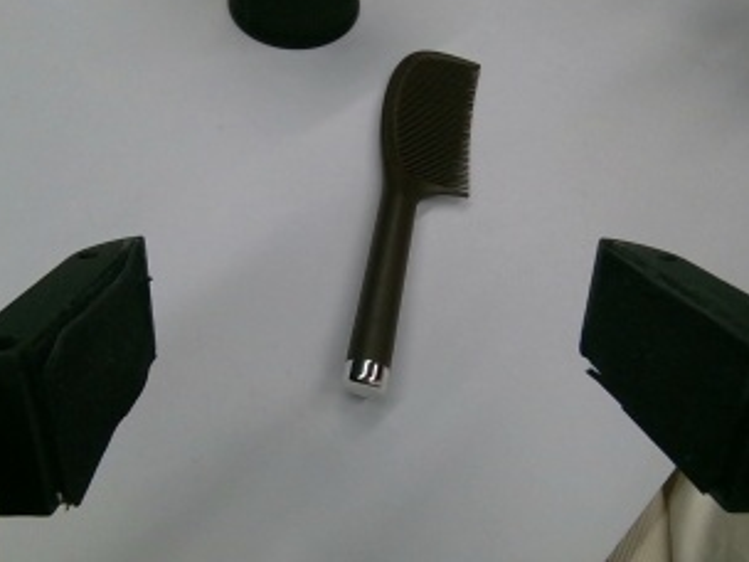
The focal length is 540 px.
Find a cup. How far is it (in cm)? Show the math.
Position in the image: (294, 6)
Edge pixels: (230, 9), (358, 9)
Apparent size = 358 - 230 = 128 px
Real size ≈ 7.7 cm
Distance = focal length * real size / apparent size = 540 * 7.7 / 128 = 32.5 cm
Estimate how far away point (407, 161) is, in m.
0.28
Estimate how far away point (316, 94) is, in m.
0.31
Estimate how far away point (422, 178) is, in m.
0.28
